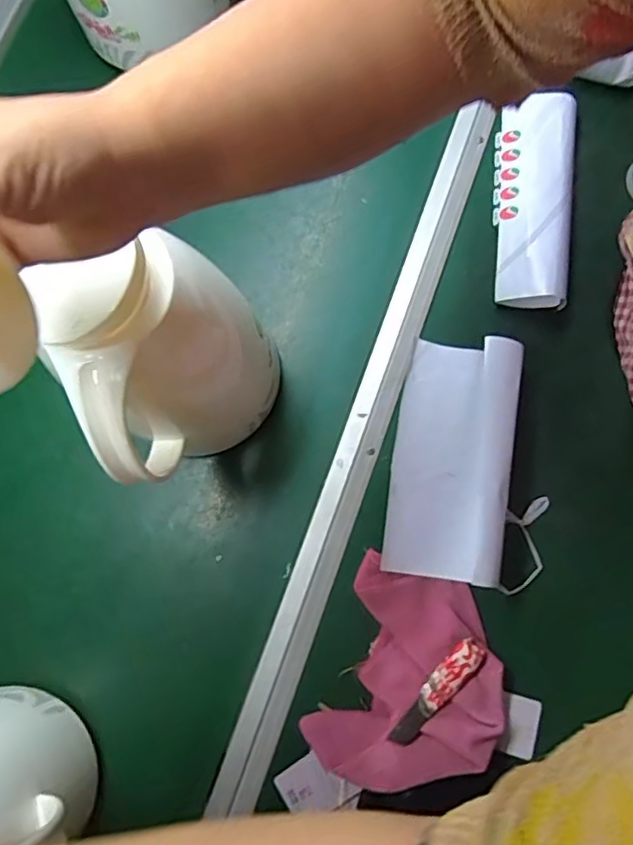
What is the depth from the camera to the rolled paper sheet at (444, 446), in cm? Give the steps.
Edge pixels: (488, 336), (461, 582)
Actual span parallel to the image plane: about 23.6 cm
Span in pixels = sqrt((488 - 461)^2 + (582 - 336)^2) = 247 px
Focal length: about 580 px
Depth = focal length * actual span / span in pixels = 580 * 23.6 / 247 = 55.4 cm
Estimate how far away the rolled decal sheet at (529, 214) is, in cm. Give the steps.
Edge pixels: (538, 93), (527, 310)
Actual span parallel to the image plane: about 22.5 cm
Span in pixels = sqrt((538 - 527)^2 + (310 - 93)^2) = 217 px
Depth = focal length * actual span / span in pixels = 580 * 22.5 / 217 = 60.1 cm
